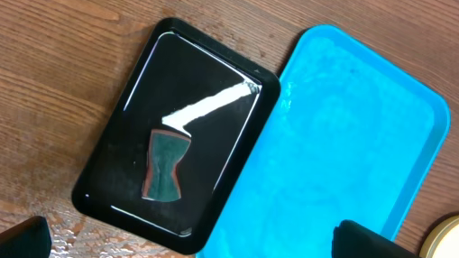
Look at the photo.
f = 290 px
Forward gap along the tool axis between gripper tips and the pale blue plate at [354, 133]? around 34.3cm
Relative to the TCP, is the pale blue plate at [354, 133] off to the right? yes
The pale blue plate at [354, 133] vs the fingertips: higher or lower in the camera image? higher
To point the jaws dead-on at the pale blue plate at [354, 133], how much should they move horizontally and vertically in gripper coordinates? 25.7cm right; 13.6cm down
